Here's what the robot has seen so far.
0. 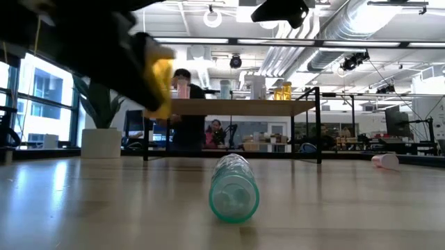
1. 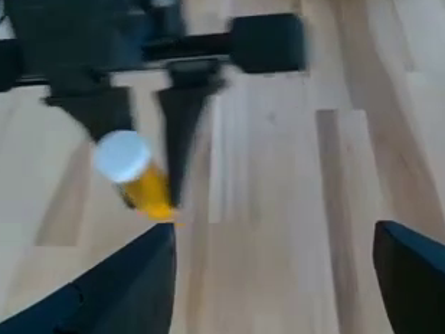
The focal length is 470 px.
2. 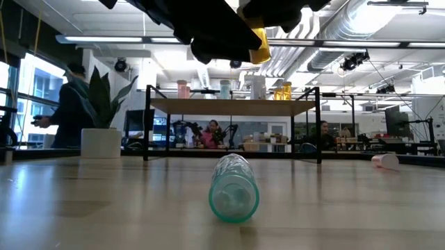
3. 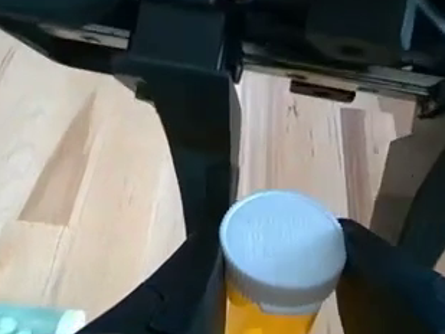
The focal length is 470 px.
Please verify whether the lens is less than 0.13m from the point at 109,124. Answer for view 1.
no

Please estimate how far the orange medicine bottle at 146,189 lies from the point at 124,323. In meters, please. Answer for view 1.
0.190m or so.

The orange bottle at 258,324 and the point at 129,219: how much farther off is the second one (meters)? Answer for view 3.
Approximately 0.204m.

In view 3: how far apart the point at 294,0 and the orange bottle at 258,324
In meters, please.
Estimated: 0.075m.

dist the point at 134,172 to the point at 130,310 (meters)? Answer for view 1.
My estimate is 0.173m.

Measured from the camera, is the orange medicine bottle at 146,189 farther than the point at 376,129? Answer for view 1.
no

